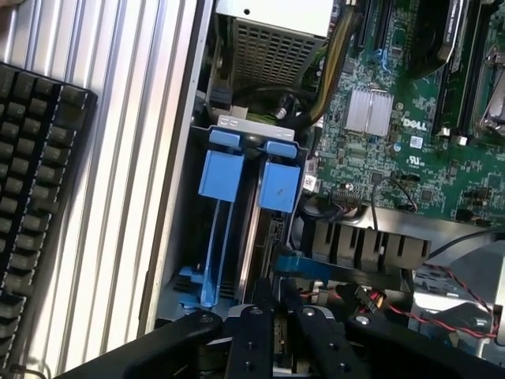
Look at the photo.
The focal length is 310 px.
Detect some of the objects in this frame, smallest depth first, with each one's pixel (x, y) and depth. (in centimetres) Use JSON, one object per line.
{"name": "black keyboard", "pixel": [45, 122], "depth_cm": 28.6}
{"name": "silver heat sink", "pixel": [368, 111], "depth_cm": 31.3}
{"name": "green computer motherboard", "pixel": [447, 178], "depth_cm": 33.1}

